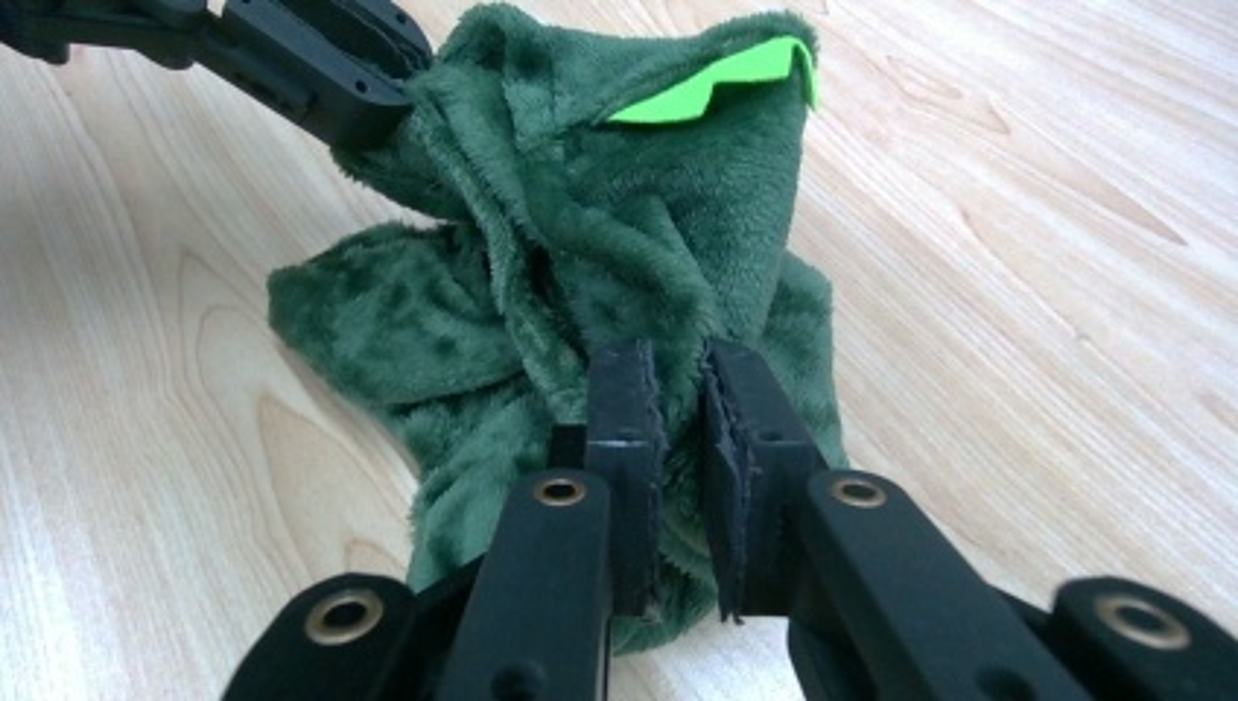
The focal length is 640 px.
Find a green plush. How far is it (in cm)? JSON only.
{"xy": [611, 200], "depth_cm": 11.8}
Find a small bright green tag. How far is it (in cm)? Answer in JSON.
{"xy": [763, 65], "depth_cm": 11.3}
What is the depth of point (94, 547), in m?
0.171
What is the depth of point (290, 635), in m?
0.053
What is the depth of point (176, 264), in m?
0.220
